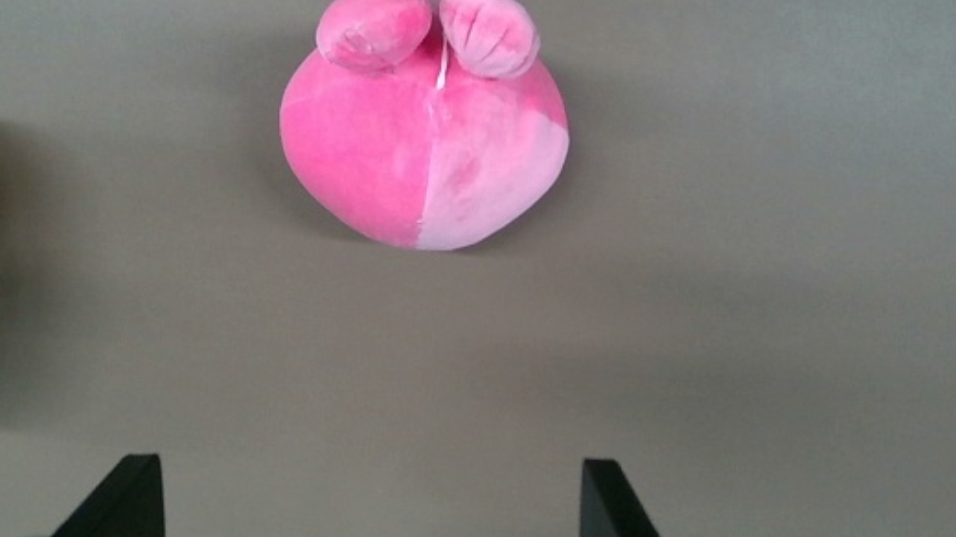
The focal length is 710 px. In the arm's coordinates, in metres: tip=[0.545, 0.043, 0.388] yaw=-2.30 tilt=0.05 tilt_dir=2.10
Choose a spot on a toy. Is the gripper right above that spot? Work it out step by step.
Toy: pixel (427, 138)
Spot straight below the gripper: (412, 239)
Offset right in the picture ≈ 0.010 m
Offset up in the picture ≈ 0.064 m
Picture right, in the arm's axes = (cos(yaw), sin(yaw)) = (cos(-2.30), sin(-2.30)) = (-0.666, -0.746)
Picture up, in the arm's axes = (-sin(yaw), cos(yaw)) = (0.746, -0.666)
Move = offset right × picture right + offset up × picture up = 0.010 × (-0.666, -0.746) + 0.064 × (0.746, -0.666) = (0.041, -0.050) m
Target = tip + move = (0.545, 0.043) + (0.041, -0.050) = (0.586, -0.007) m
Length of the move = √(0.041² + (-0.050)²) = 0.065 m
Lined up (within 0.02 m)? 0.065 ≥ 0.02, so no
